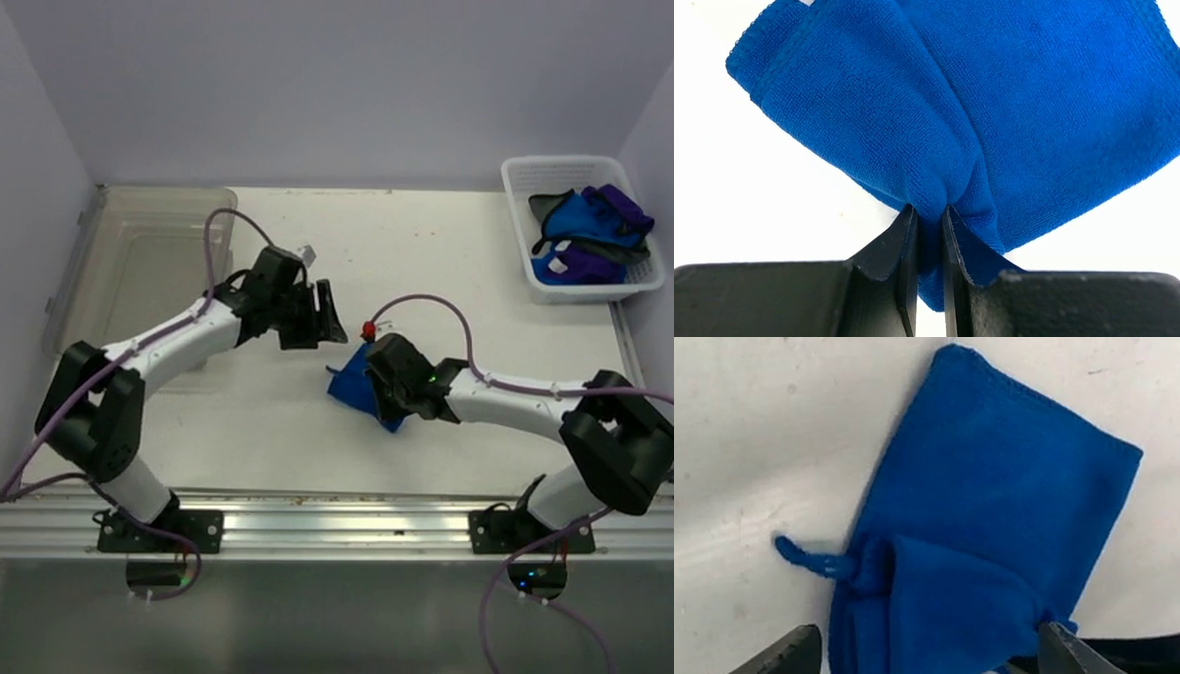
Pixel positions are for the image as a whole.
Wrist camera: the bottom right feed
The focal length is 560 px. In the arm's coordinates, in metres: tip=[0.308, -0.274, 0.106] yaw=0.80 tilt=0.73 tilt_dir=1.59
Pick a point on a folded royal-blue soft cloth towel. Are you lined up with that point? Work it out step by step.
Folded royal-blue soft cloth towel: at (988, 512)
Where the gripper would land, going straight down: (809, 529)
Gap right in the image ≈ 0.087 m
Gap up in the image ≈ -0.006 m, after correcting for the viewing angle (in raw pixels, the point is above the landing spot)
Image right, in the arm's axes = (cos(yaw), sin(yaw)) = (cos(0.80), sin(0.80)) = (0.697, 0.717)
Image up, in the arm's axes = (-sin(yaw), cos(yaw)) = (-0.717, 0.697)
Move = gap right × image right + gap up × image up = 0.087 × (0.697, 0.717) + (-0.006) × (-0.717, 0.697) = (0.065, 0.058) m
Goal = tip + move = (0.308, -0.274) + (0.065, 0.058) = (0.373, -0.216) m
Distance to move = √(0.065² + 0.058²) = 0.087 m
Lined up (within 0.02 m)? 0.087 ≥ 0.02, so no
